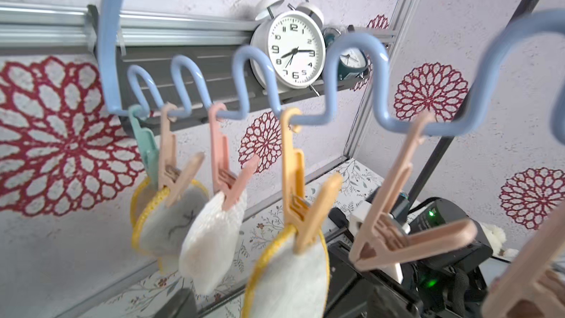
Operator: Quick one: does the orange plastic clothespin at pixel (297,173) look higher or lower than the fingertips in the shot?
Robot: Higher
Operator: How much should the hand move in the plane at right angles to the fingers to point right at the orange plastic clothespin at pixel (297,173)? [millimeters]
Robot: Right: 5 mm and up: 17 mm
